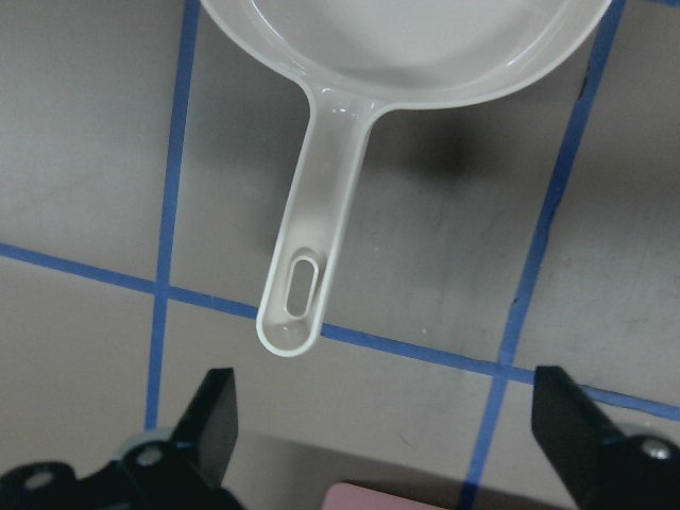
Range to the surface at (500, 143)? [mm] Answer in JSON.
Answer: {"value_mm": 295}
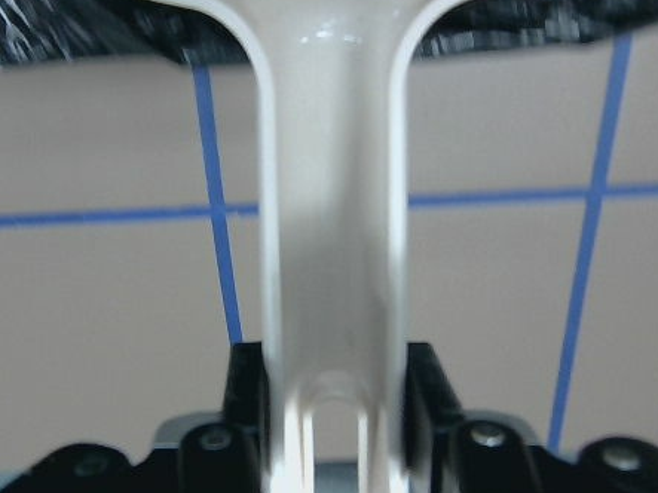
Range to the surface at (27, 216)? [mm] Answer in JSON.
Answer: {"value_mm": 440}
